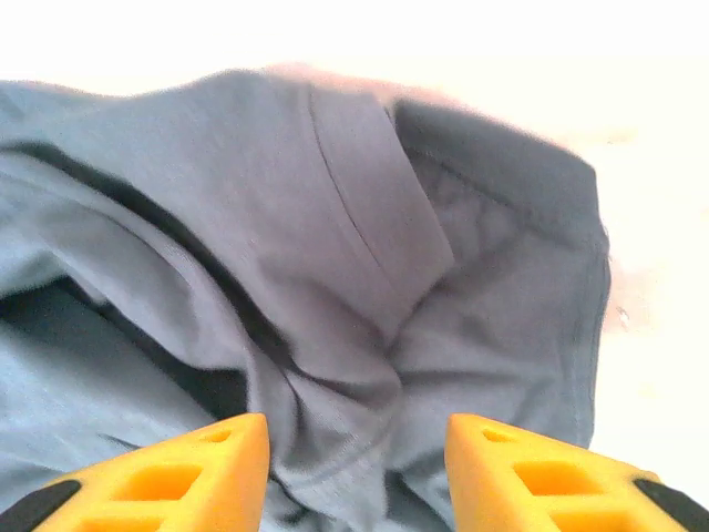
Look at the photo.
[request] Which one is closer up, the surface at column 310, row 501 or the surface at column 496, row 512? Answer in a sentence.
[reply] Of the surface at column 310, row 501 and the surface at column 496, row 512, the one in front from the camera's view is the surface at column 496, row 512.
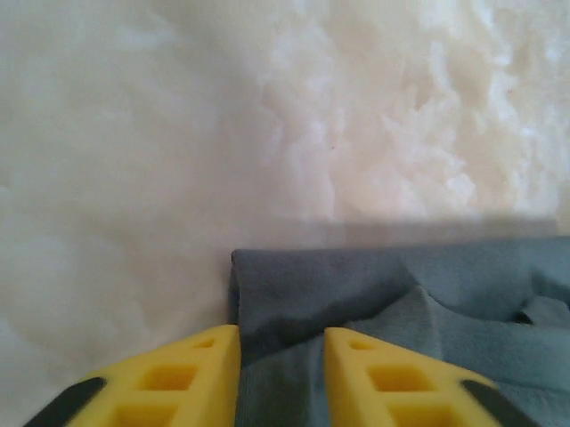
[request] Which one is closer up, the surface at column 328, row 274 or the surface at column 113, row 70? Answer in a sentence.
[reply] Of the surface at column 328, row 274 and the surface at column 113, row 70, the one in front from the camera's view is the surface at column 113, row 70.
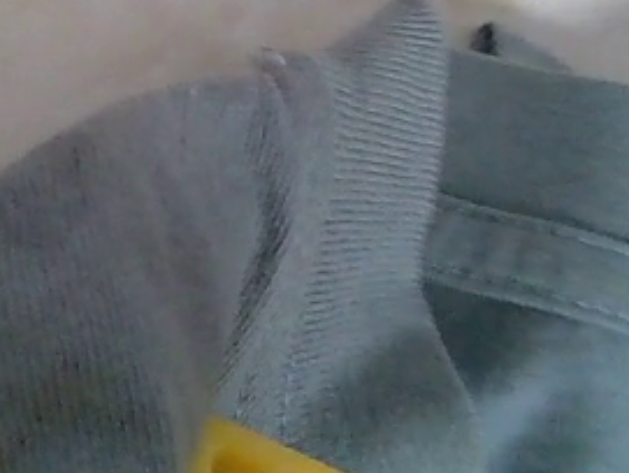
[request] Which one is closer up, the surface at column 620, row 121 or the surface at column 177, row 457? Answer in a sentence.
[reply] Of the surface at column 620, row 121 and the surface at column 177, row 457, the one in front from the camera's view is the surface at column 177, row 457.
